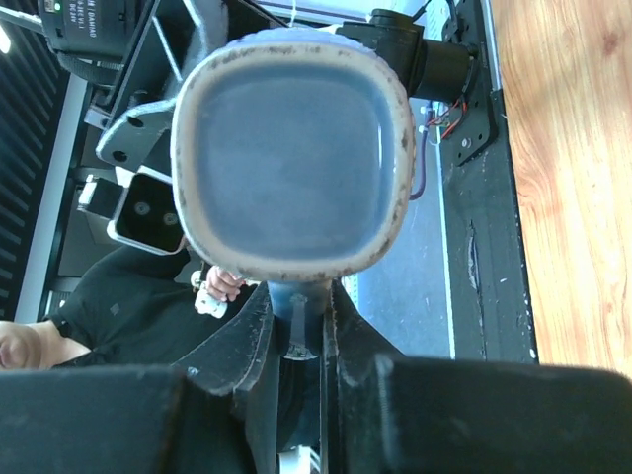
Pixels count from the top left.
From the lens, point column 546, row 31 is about 14.6 in away.
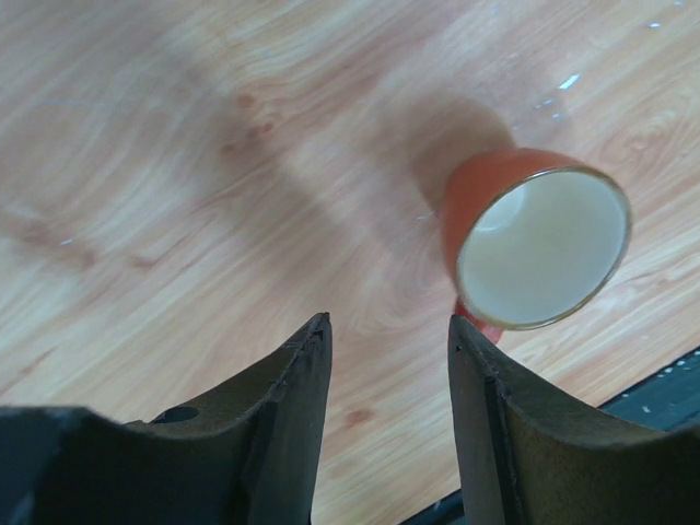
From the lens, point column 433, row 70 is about 6.8 in away.
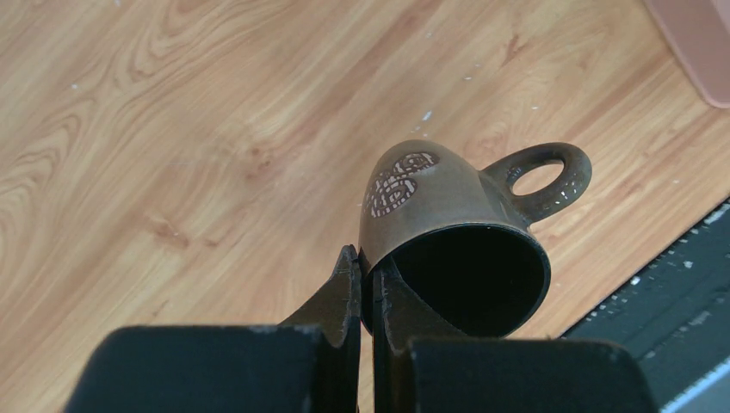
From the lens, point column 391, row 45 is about 10.0 in away.
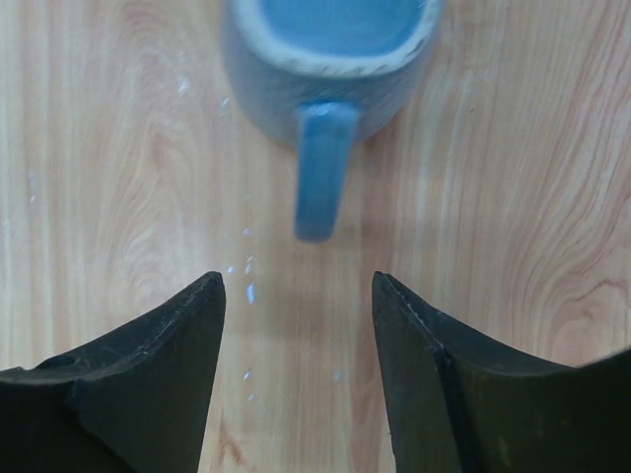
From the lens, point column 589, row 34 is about 6.8 in away.
